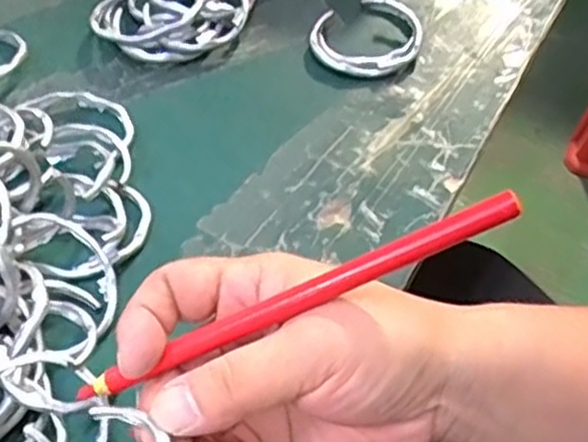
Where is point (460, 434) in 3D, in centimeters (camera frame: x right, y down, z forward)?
(5.9, 7.6, 25.3)

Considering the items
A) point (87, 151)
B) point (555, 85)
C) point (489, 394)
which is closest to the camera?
point (489, 394)

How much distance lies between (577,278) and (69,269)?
1.074 meters

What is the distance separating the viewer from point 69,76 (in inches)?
16.82

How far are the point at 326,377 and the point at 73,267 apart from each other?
16.8 cm

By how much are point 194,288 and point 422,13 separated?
278mm

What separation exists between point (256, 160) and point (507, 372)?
0.190m

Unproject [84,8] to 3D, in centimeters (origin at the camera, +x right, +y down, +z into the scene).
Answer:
(-13.0, -13.1, 45.7)

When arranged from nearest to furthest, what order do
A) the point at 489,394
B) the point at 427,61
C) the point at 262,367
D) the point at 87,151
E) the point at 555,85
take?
the point at 262,367
the point at 489,394
the point at 87,151
the point at 427,61
the point at 555,85

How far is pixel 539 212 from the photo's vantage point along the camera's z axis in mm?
1268

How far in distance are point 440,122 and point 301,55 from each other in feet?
0.309

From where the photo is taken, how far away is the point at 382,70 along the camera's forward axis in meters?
0.424

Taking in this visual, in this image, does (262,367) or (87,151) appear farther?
(87,151)

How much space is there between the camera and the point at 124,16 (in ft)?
1.487

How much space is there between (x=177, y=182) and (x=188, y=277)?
5.35 inches

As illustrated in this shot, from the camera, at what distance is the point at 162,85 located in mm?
424

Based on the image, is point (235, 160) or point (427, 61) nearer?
point (235, 160)

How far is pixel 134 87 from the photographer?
422mm

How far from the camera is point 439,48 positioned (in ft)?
1.450

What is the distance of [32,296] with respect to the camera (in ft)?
1.015

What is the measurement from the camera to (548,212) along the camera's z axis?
1.263 metres

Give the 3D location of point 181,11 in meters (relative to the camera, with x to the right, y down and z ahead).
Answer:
(-0.066, -0.123, 0.432)
